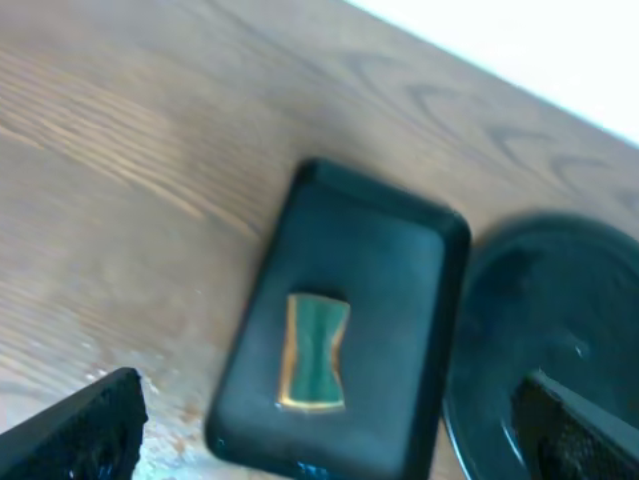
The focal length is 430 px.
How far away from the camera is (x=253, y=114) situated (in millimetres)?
455

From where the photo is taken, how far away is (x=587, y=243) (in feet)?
1.621

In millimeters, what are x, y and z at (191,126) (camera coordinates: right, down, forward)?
(-128, -114, 435)

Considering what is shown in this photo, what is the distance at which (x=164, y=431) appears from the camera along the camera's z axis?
34.8 centimetres

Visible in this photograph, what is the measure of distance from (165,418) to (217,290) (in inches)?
4.40

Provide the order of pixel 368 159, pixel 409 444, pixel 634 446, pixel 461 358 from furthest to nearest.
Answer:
pixel 368 159 > pixel 461 358 > pixel 409 444 > pixel 634 446

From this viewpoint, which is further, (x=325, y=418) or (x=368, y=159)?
(x=368, y=159)

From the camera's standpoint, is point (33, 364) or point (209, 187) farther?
point (209, 187)

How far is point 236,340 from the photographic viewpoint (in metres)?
0.377

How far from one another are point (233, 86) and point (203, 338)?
262 mm

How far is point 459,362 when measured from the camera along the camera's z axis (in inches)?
16.51

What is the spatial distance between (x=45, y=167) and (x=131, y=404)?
37.4 centimetres

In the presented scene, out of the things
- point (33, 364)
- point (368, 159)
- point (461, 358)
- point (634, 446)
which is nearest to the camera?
point (634, 446)

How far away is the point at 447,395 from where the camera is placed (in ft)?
1.281

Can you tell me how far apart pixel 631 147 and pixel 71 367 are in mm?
704

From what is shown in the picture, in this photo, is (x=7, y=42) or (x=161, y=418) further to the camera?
(x=7, y=42)

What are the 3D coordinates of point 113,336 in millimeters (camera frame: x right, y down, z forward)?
(-170, 80, 360)

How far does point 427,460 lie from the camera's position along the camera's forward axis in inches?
14.48

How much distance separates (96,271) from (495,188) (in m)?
0.426

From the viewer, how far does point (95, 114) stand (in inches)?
16.34

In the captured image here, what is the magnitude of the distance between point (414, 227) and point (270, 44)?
26.0 centimetres

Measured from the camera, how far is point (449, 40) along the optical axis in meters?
0.551

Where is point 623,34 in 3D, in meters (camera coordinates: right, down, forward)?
(0.341, -0.231, 0.471)
